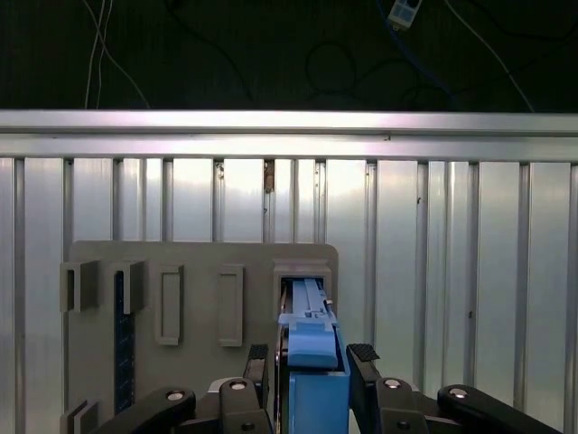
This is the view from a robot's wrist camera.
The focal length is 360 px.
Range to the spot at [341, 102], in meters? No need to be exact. Roughly 1.09 meters.
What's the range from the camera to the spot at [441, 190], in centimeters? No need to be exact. The depth is 28 centimeters.
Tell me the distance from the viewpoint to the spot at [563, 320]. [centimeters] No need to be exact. Its depth is about 28 centimeters.
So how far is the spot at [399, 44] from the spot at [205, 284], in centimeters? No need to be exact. Just about 108 centimeters.
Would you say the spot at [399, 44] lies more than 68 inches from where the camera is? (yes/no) No.
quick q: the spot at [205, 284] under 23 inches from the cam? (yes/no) Yes.
